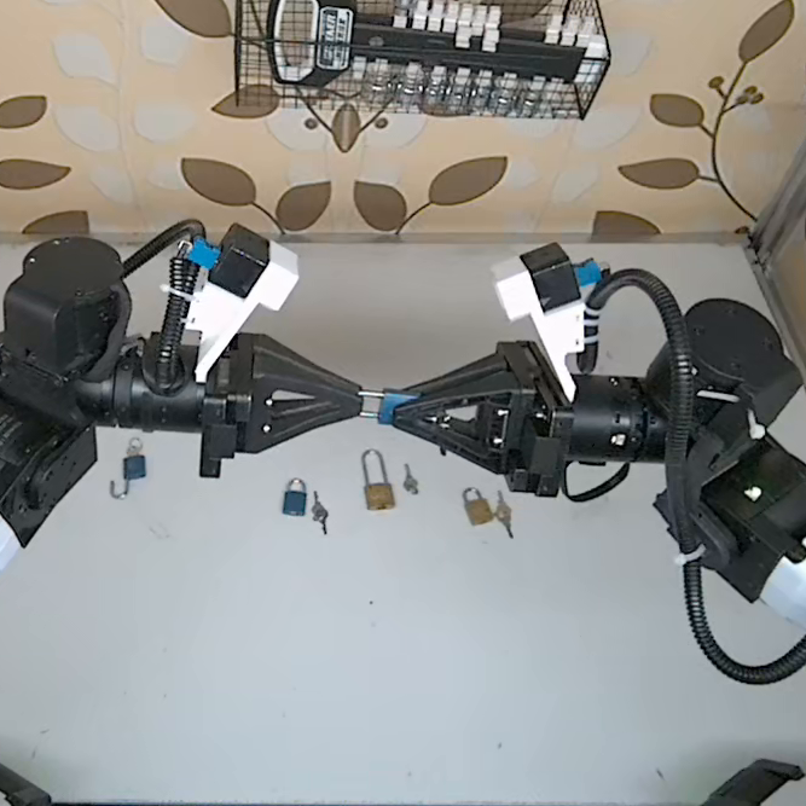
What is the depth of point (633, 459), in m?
0.57
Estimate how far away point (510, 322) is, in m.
0.54
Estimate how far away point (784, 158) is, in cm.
116.1
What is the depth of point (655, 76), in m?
1.06
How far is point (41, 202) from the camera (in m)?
1.22
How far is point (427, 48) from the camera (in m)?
0.84
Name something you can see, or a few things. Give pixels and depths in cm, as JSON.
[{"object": "large brass padlock", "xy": [380, 494], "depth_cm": 97.8}, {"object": "back black wire basket", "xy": [396, 12], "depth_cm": 83.3}, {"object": "black socket tool set", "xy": [430, 51], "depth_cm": 84.7}]
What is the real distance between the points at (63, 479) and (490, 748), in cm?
53.6
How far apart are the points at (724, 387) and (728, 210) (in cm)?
84.4
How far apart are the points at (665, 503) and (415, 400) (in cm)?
16.6
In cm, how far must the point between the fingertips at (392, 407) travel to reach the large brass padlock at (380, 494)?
41.6
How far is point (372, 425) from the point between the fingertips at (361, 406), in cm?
1.6
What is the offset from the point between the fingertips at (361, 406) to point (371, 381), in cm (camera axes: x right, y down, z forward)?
0.7, -1.6, 0.4
